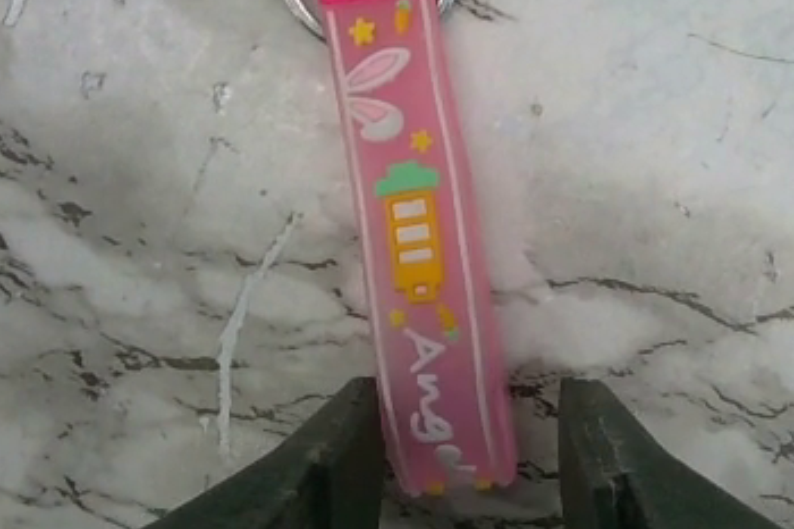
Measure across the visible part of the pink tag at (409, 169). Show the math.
Actual span ≈ 1.8 cm
Edges: (353, 178), (468, 160)
Span in pixels = √((468 − 353)² + (178 − 160)²) = 116 px
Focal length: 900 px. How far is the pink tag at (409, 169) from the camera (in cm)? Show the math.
Distance from the camera = focal length × actual span ÷ span in pixels = 900 × 1.8 ÷ 116 = 14.0 cm
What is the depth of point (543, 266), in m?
0.154
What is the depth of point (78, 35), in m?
0.146
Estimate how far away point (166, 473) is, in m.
0.153
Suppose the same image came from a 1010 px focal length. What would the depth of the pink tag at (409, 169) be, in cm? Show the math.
Distance from the camera = focal length × actual span ÷ span in pixels = 1010 × 1.8 ÷ 116 = 15.7 cm
